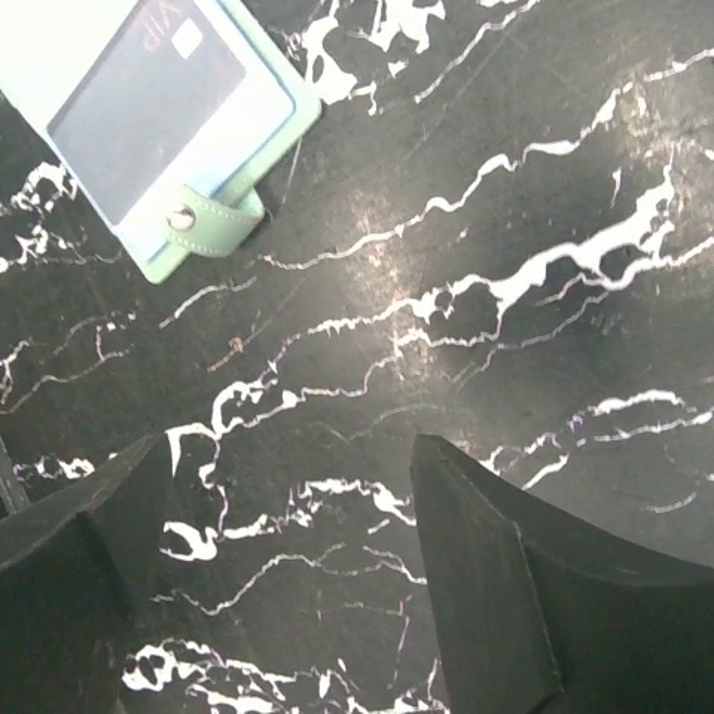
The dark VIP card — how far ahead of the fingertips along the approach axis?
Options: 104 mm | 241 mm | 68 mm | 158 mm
158 mm

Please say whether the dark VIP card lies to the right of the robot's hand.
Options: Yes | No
No

